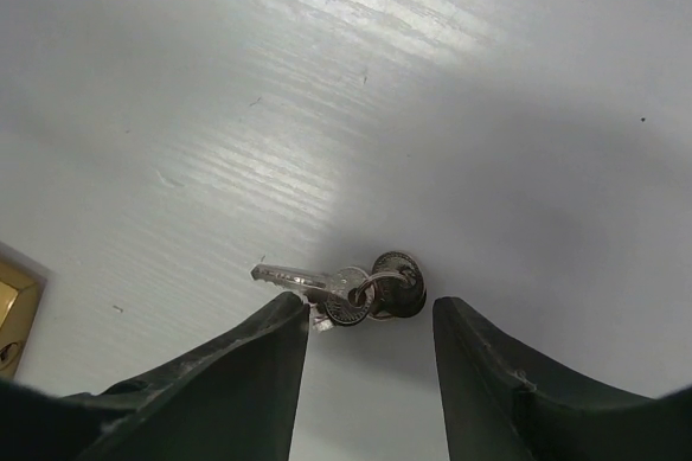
### Shove the brass padlock at (19, 288) away from the small key at (401, 300): does it go left or right in this picture?
left

### Sorting the small key at (401, 300) and the brass padlock at (19, 288) by pixel x in descending order, which comes first, the small key at (401, 300) or the brass padlock at (19, 288)?
the small key

